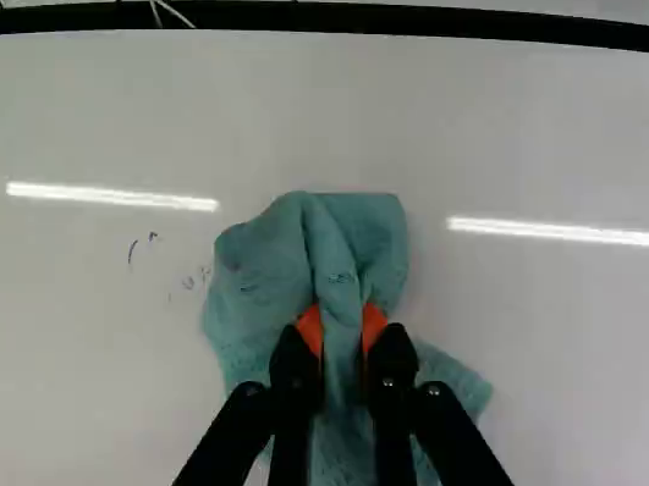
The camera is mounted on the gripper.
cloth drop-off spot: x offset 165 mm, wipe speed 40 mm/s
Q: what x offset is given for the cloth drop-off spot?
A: 165 mm
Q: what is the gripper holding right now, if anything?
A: it's holding a bunched teal cloth.
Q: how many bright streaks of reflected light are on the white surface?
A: there are two bright streaks.
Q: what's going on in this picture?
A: a black gripper with orange tips is pinching a teal cloth against a glossy white surface that has a few faint pen marks on it.
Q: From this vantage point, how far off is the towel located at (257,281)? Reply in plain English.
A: The image puts the towel located at (257,281) at a depth of 18.4 centimeters.
